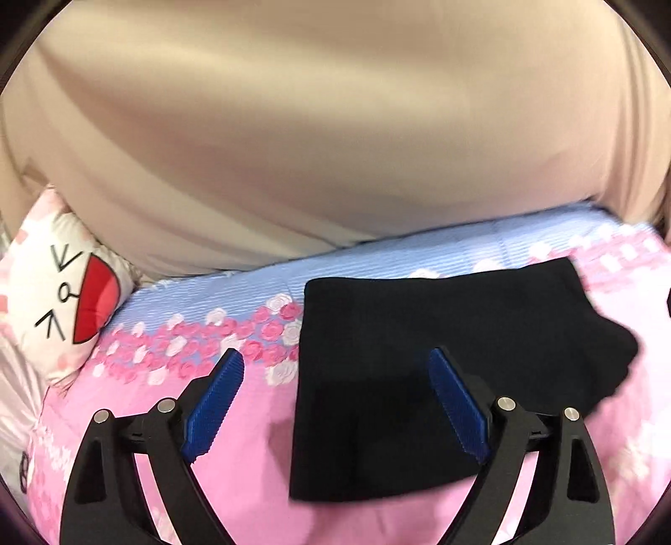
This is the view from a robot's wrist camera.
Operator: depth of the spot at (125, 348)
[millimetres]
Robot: roughly 348 millimetres
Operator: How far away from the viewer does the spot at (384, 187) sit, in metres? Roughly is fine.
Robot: roughly 0.27 metres
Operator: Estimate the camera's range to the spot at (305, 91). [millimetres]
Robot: roughly 176 millimetres
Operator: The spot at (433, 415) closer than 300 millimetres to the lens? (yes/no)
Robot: yes
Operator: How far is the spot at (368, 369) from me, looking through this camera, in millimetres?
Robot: roughly 193 millimetres
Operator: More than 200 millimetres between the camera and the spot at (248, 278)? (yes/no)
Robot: yes
